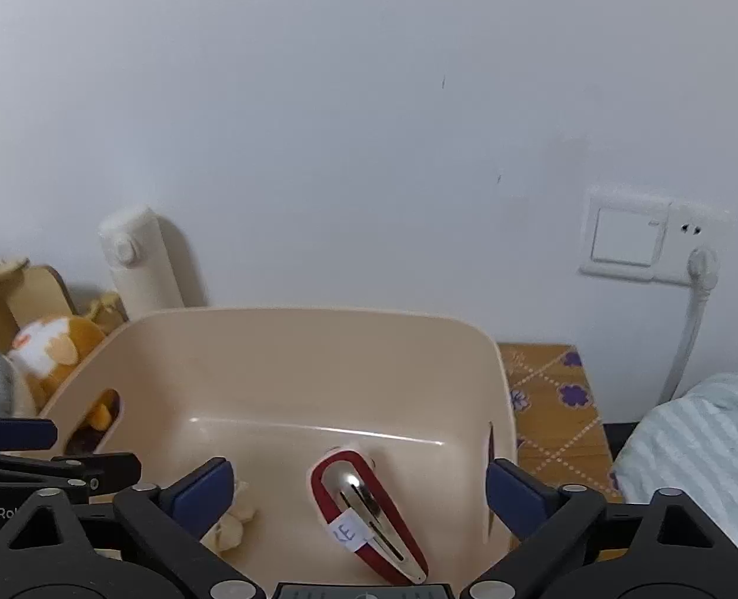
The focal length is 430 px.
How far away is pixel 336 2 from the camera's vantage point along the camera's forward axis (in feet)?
1.019

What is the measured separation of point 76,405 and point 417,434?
27.1 centimetres

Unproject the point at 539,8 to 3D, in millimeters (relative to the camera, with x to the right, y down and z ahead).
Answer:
(139, -249, 288)

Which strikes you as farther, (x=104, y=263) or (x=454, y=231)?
(x=104, y=263)

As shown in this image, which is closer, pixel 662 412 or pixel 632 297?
pixel 662 412

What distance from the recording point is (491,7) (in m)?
0.296

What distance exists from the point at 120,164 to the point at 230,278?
0.183 meters

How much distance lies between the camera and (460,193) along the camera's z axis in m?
0.387

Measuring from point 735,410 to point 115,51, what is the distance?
69.9 cm

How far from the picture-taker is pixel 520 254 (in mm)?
409

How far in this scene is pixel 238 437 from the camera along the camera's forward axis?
14.25 inches

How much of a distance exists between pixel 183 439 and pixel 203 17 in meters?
0.393

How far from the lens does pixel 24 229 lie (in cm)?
46.0

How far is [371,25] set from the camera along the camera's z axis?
0.319 m

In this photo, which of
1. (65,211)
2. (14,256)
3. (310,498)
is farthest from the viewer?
(14,256)

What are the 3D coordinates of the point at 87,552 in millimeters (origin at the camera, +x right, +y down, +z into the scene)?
(-48, 41, 54)

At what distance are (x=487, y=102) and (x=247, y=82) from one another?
0.210 metres

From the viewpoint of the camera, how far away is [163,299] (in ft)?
1.392

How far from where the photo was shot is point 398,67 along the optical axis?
337 millimetres

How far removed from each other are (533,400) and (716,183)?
298mm

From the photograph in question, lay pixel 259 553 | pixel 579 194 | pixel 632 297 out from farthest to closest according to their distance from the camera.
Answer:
1. pixel 632 297
2. pixel 579 194
3. pixel 259 553

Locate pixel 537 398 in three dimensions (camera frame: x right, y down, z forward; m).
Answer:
(0.158, 0.089, 0.381)

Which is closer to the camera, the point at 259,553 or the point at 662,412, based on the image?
the point at 259,553
